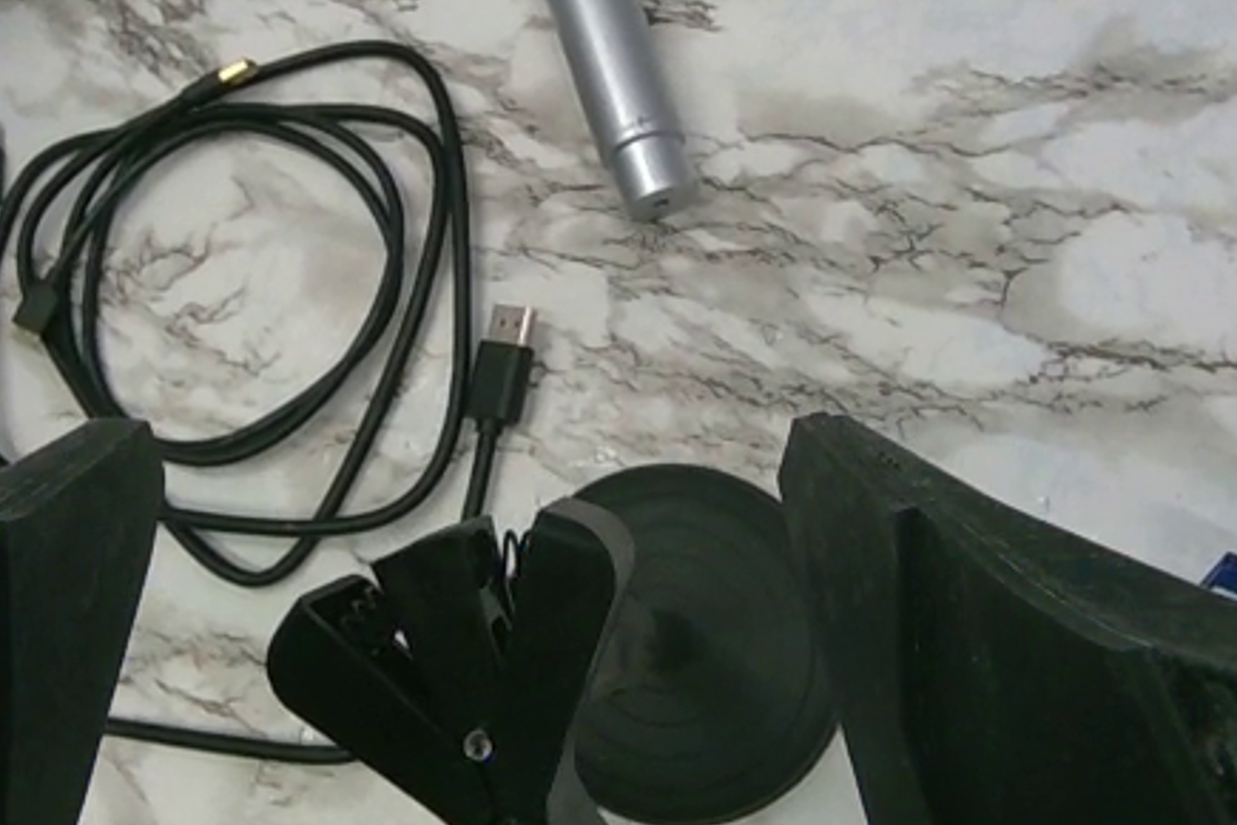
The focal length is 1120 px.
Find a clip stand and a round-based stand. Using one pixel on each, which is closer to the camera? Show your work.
Clip stand: pixel (445, 675), depth ~ 14.9 cm
Round-based stand: pixel (706, 721), depth ~ 33.3 cm
Comparison: 14.9 < 33.3
Closer: clip stand
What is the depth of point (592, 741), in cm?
34.1
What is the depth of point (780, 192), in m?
0.388
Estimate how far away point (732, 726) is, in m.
0.331
